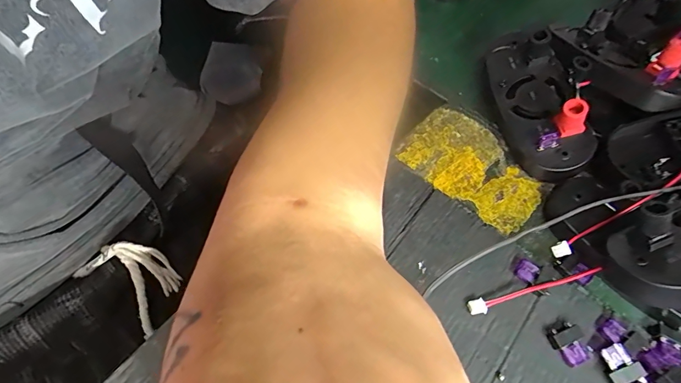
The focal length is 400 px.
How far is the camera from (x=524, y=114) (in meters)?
0.27

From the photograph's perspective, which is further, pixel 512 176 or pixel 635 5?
pixel 635 5

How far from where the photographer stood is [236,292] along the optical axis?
10.0 centimetres

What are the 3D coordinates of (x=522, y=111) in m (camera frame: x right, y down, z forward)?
(0.126, -0.055, 0.274)

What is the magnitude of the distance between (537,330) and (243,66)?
4.201 ft

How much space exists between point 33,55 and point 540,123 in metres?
0.31

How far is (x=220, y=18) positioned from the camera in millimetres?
1423

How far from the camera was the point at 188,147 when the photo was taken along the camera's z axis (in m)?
0.35

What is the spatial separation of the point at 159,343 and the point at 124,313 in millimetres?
112

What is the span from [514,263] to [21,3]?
0.29 m

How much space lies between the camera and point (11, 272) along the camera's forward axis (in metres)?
0.27

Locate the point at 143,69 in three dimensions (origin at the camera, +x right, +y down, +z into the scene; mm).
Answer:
(-168, -104, 336)

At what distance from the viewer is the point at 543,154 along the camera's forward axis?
25.8cm

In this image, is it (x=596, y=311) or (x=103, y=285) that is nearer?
(x=596, y=311)

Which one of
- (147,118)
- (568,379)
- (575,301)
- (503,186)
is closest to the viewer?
(568,379)

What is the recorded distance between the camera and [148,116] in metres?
0.33

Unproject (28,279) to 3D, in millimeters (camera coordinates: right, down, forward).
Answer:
(-228, 64, 289)

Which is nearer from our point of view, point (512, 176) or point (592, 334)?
point (592, 334)

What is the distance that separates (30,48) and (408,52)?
0.20 m

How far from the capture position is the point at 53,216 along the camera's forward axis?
273mm

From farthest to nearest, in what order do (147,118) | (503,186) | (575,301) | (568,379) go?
(147,118), (503,186), (575,301), (568,379)

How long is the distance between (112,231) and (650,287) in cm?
35.6

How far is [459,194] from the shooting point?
25.8 cm
